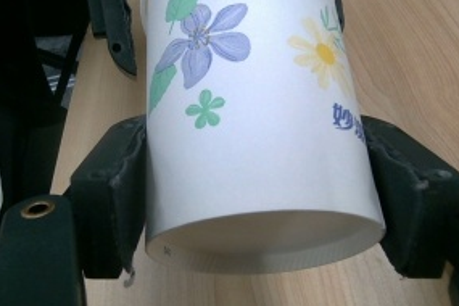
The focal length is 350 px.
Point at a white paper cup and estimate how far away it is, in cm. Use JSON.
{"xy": [263, 200], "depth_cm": 6.5}
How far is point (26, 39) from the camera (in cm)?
40.6
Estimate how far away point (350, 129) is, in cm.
7.9
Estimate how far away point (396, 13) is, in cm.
30.9
